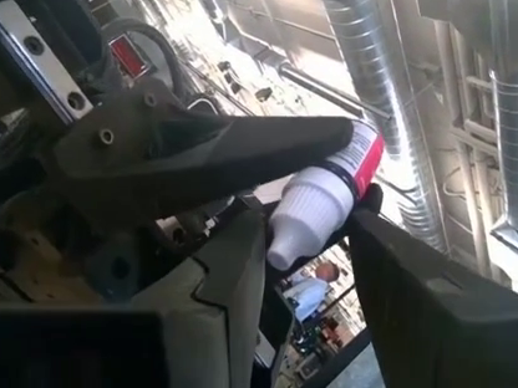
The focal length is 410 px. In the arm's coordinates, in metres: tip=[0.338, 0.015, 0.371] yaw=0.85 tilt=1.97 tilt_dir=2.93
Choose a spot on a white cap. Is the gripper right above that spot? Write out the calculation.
White cap: at (310, 214)
Spot straight below the gripper: (307, 232)
Offset right in the picture ~ -0.003 m
Offset up in the picture ~ -0.008 m, ignoring height (the point only appears above the landing spot because of the viewpoint)
Picture right, in the arm's axes = (cos(yaw), sin(yaw)) = (cos(0.85), sin(0.85)) = (0.660, 0.751)
Picture up, in the arm's axes = (-sin(yaw), cos(yaw)) = (-0.751, 0.660)
Move = offset right * picture right + offset up * picture up = -0.003 * (0.660, 0.751) + (-0.008) * (-0.751, 0.660) = (0.004, -0.008) m
Target = tip + move = (0.338, 0.015) + (0.004, -0.008) = (0.342, 0.007) m
Length of the move = sqrt(0.004**2 + (-0.008)**2) = 0.009 m
Lined up (within 0.02 m)? 0.009 < 0.02, so yes
